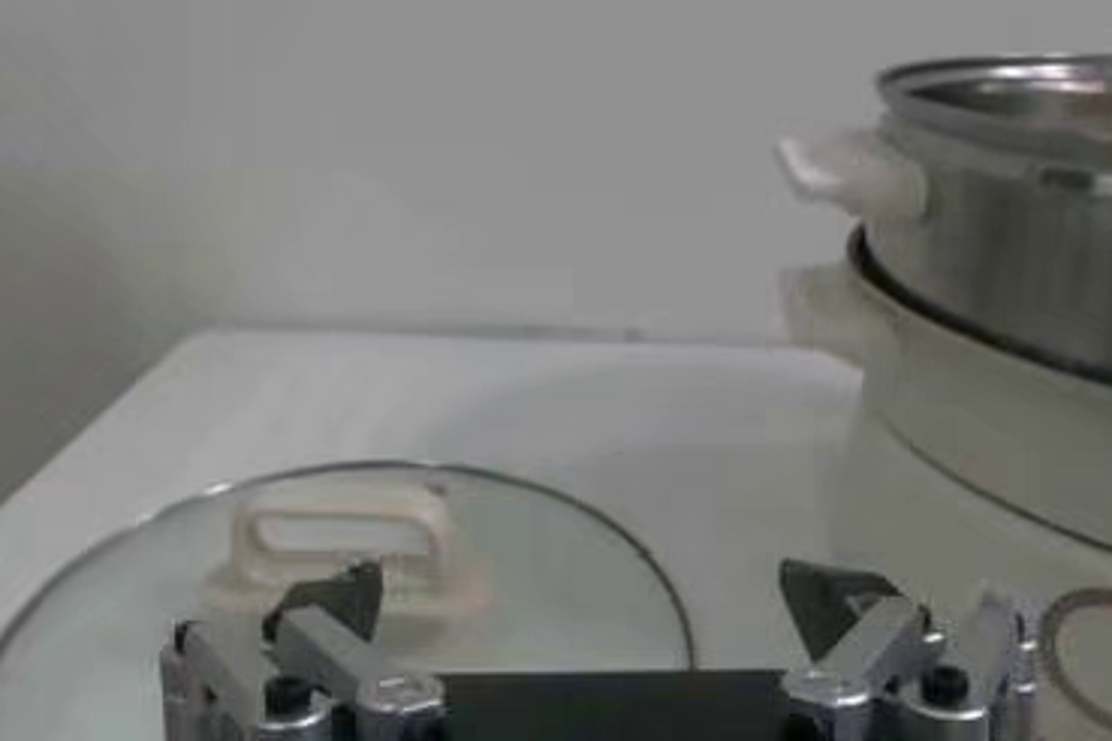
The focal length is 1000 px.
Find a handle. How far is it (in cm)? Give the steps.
Pixel: (848, 173)
Endpoints: (788, 176), (923, 176)
Apparent span = 923 − 788 = 135 px
Actual span ≈ 4.7 cm
Distance from the camera = focal length × actual span ÷ apparent span = 1000 × 4.7 ÷ 135 = 34.8 cm
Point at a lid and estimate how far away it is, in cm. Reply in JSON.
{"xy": [528, 588], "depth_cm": 44.6}
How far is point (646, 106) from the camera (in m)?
0.67
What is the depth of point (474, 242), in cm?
72.5
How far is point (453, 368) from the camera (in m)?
0.68
